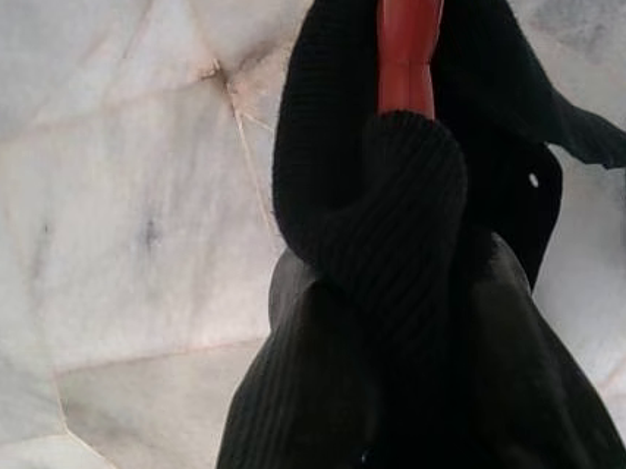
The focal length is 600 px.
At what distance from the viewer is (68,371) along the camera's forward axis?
821 millimetres

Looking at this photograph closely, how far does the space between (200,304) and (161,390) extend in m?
0.132

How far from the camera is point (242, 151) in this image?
0.691 metres

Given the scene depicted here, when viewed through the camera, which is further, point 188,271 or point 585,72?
point 188,271

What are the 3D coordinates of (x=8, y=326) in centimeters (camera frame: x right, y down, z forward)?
(-41.7, 12.6, 84.6)

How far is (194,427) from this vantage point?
770 millimetres

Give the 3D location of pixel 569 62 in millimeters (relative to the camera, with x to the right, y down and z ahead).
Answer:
(262, -176, 590)

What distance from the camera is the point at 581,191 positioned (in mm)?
605

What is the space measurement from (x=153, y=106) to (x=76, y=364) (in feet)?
1.179

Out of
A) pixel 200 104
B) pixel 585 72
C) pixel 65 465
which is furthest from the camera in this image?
pixel 65 465

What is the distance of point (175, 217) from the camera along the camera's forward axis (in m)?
0.733

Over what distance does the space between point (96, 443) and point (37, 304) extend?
203mm

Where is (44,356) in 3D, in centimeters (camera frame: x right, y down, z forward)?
(-36.1, 16.5, 83.1)

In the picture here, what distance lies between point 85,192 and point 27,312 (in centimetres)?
19.6

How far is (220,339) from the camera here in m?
0.738

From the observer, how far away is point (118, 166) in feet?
2.456

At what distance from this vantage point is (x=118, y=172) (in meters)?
0.750

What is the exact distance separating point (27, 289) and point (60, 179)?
16.3 cm

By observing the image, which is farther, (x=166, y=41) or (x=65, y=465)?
(x=65, y=465)

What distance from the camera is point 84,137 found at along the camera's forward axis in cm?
75.8

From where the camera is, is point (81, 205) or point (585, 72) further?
point (81, 205)

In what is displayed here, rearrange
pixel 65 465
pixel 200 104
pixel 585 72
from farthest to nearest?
pixel 65 465, pixel 200 104, pixel 585 72

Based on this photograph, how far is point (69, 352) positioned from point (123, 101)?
1.118 ft
